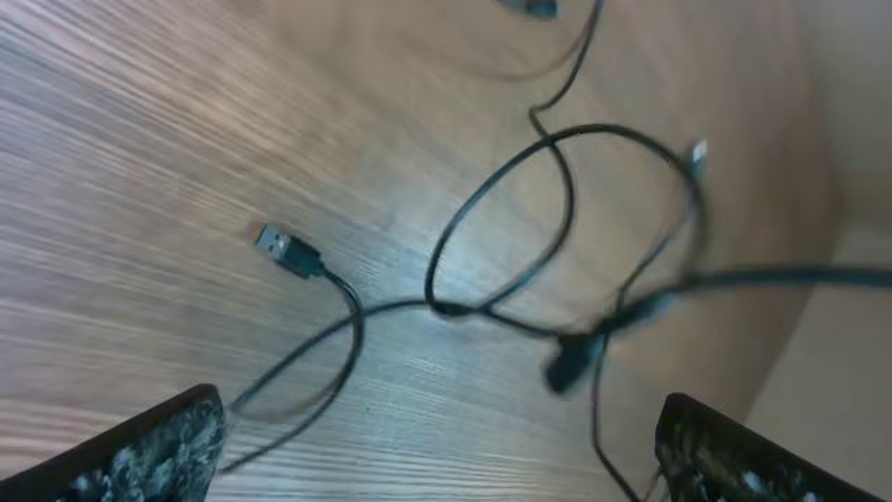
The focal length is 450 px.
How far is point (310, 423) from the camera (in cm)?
25.1
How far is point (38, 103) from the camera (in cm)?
14.9
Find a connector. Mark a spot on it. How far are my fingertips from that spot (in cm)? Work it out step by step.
Where the fingertips would meet: pixel (442, 412), depth ≈ 9.5 cm
Connector: pixel (286, 250), depth ≈ 21.2 cm
Ahead = object depth − fingertip depth = 21.2 − 9.5 = 11.7 cm
Right of the fingertips ≈ -7.4 cm
Down from the fingertips ≈ -3.5 cm
Total distance = √(ahead² + right² + down²) = √(11.7² + (-7.4)² + (-3.5)²) = 14.3 cm
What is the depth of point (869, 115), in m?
0.527
